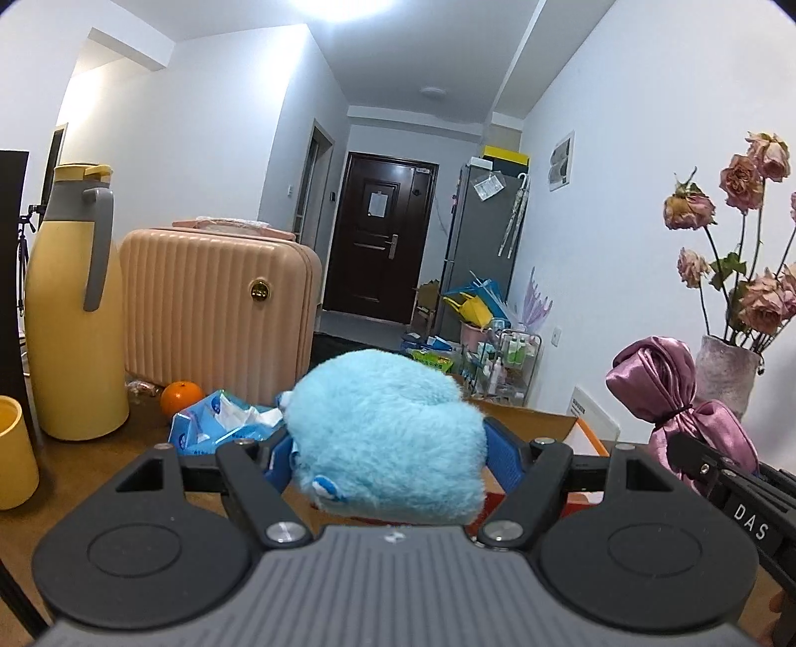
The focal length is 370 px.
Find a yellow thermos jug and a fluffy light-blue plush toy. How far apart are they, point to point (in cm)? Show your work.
Yellow thermos jug: pixel (84, 270), depth ≈ 28.0 cm
Fluffy light-blue plush toy: pixel (388, 439), depth ≈ 11.5 cm
Gap in the image plane ≈ 33.4 cm
Depth gap = 28.0 - 11.5 = 16.5 cm
Straight-line distance = √(gap in the image plane² + depth gap²) = √(33.4² + 16.5²) = 37.3 cm
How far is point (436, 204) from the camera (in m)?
4.492
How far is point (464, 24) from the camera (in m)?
1.948
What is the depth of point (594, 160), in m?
1.523
